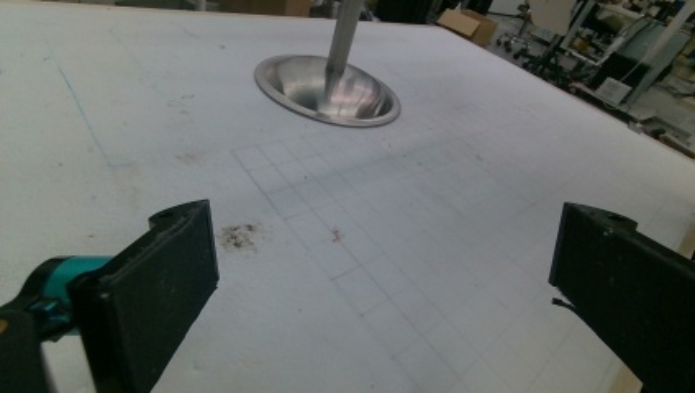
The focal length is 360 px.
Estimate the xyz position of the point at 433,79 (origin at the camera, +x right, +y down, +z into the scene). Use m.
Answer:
(0.113, -0.155, 0.469)

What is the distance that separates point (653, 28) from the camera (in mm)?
2993

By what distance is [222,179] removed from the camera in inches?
8.73

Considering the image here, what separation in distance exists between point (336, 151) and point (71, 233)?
0.174m

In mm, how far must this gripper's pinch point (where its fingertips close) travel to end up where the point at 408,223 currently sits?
128

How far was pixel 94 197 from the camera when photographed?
0.609ft

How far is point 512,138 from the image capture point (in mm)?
393

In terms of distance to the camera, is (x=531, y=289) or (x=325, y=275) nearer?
(x=325, y=275)

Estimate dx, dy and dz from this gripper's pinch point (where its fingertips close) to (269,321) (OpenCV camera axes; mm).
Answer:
(-45, 49, 47)

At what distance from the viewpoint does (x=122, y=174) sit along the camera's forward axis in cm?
20.3

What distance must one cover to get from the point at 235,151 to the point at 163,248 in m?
0.184

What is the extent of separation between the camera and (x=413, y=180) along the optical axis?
276 millimetres

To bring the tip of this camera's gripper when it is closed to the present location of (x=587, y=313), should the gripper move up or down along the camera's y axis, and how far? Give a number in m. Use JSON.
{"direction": "down", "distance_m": 0.017}

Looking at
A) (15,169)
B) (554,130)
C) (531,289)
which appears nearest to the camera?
(15,169)

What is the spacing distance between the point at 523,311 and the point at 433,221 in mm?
77

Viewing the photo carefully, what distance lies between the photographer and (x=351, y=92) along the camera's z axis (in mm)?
358

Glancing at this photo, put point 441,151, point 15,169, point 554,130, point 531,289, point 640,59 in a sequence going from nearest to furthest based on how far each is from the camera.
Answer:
1. point 15,169
2. point 531,289
3. point 441,151
4. point 554,130
5. point 640,59

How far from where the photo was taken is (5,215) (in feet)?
0.541

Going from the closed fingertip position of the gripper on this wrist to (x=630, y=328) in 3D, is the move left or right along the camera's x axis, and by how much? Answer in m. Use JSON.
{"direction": "right", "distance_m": 0.043}

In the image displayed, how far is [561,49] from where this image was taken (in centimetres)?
328.0

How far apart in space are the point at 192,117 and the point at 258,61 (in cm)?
13.5

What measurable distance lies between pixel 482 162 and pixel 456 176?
4.8 cm

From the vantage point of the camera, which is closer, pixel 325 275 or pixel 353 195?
pixel 325 275

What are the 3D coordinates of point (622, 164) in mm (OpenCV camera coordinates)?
(331, -39, 426)

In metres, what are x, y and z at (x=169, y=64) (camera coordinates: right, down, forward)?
(-0.157, -0.117, 0.312)

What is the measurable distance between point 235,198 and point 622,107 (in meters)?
3.638

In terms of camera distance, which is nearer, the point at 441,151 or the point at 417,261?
the point at 417,261
